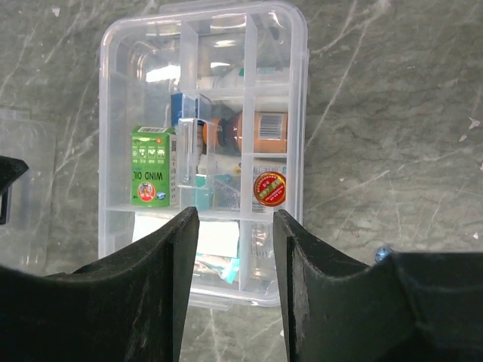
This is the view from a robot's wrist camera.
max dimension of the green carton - 6.1 cm
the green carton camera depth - 22.4 cm
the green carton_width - 3.4 cm
